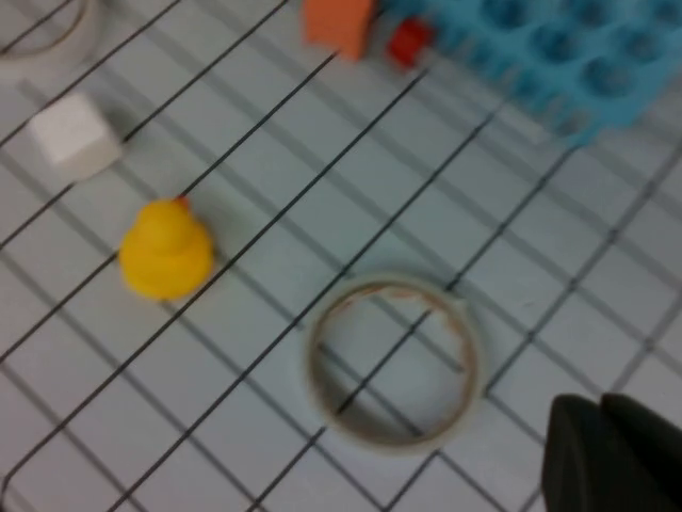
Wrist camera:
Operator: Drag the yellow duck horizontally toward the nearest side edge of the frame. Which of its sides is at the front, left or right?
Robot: Left.
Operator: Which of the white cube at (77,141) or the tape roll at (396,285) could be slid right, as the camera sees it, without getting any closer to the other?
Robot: The tape roll.
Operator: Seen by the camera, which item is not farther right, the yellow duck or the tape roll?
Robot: The yellow duck.
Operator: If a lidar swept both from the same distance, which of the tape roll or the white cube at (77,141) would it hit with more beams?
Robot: The tape roll.
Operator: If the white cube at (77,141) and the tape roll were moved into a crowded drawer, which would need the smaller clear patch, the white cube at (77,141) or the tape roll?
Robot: The white cube.
